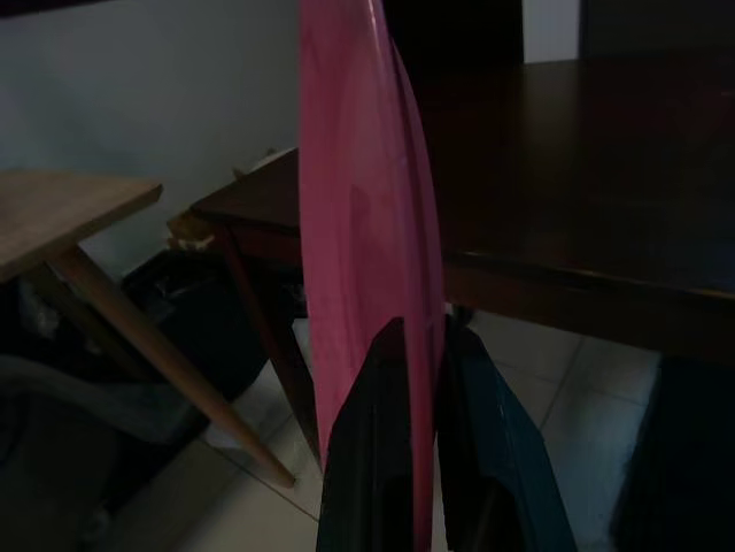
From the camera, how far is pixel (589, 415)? 91.2 cm
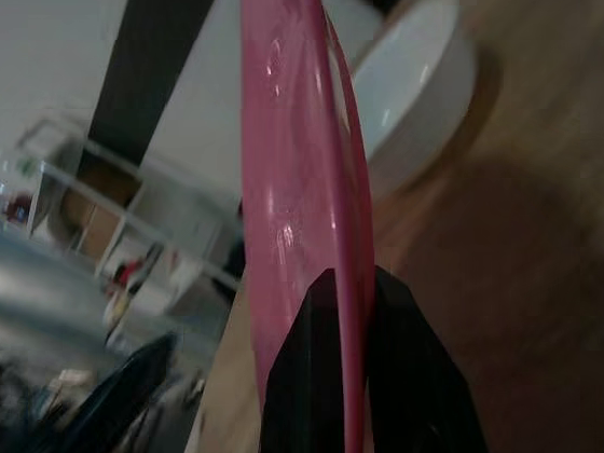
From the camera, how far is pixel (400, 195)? 26.0 cm
